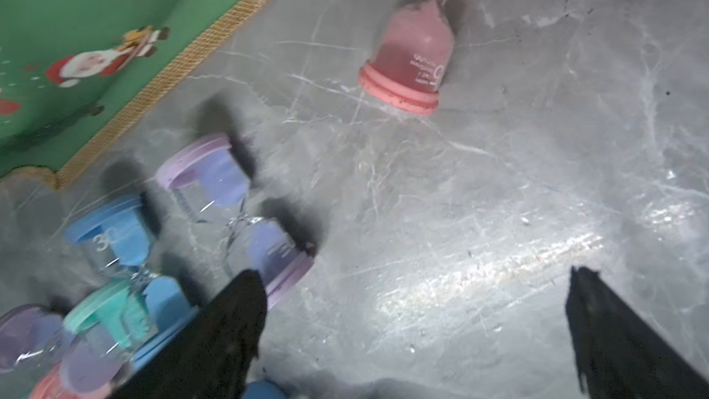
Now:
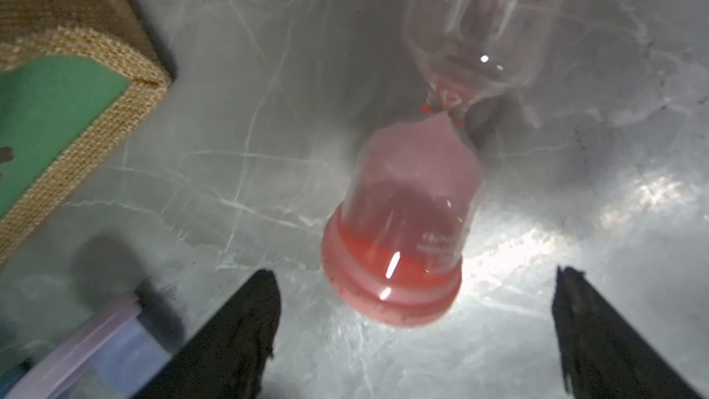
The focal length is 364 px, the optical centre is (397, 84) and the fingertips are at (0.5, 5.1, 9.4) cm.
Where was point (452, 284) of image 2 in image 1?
[431, 100]
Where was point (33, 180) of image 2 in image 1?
[174, 56]
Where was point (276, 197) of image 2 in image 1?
[328, 72]
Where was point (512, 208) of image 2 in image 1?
[475, 80]
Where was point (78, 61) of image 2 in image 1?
out of view
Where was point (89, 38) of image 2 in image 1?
out of view
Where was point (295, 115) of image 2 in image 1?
[345, 19]
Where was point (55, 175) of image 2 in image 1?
[188, 54]
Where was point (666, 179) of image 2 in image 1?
[568, 60]
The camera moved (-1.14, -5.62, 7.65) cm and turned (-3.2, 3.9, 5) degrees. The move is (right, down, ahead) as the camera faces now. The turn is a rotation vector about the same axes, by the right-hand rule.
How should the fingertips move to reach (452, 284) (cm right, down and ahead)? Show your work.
Match in image 1: (431, 100)
Lens distortion: small
Without the rotation = (431, 100) rotated by (3.2, -3.9, -5) degrees = (407, 78)
Parallax in y = 78 - 284 = -206 px
Pixels from centre = 78 - 84 = -6 px
Depth = (focal length * move down - pixels from centre * move ahead) / parallax = (364 * (-5.62) - (-6) * 7.65) / (-206) = (-2045.68 - (-45.9)) / (-206) = -1999.78 / (-206) = 9.7 cm
Right of the camera: about 1.5 cm
Down from the camera: about 5.0 cm
Offset = (right, down, depth) - fingertips = (1.5, 5.0, 9.7) - (0.5, 5.1, 9.4) = (1.0, -0.1, 0.3) cm
Is that point where the fingertips would close? yes
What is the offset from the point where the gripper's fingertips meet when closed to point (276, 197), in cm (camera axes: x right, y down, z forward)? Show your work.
Match in image 1: (328, 72)
Lens distortion: small
Without the rotation = (328, 72) rotated by (3.2, -3.9, -5) degrees = (300, 59)
Parallax in y = 59 - 197 = -138 px
Pixels from centre = 59 - 84 = -25 px
Depth = (focal length * move down - pixels from centre * move ahead) / parallax = (364 * (-5.62) - (-25) * 7.65) / (-138) = (-2045.68 - (-191.25)) / (-138) = -1854.43 / (-138) = 13.4 cm
Right of the camera: about -4.5 cm
Down from the camera: about 3.9 cm
Offset = (right, down, depth) - fingertips = (-4.5, 3.9, 13.4) - (0.5, 5.1, 9.4) = (-5.0, -1.2, 4.0) cm
Is that point where the fingertips would close? no
